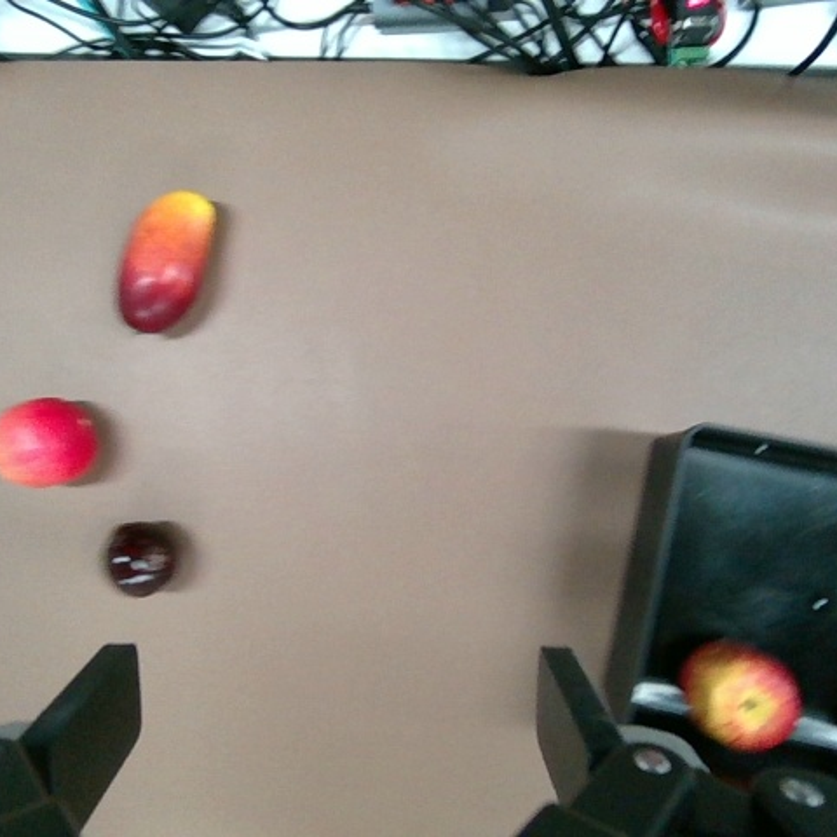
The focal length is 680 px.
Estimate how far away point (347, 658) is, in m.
0.575
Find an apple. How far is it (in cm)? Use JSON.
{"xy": [741, 693], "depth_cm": 47.2}
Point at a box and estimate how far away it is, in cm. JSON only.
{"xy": [780, 544], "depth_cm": 53.1}
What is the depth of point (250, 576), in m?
0.583
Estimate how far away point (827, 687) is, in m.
0.529
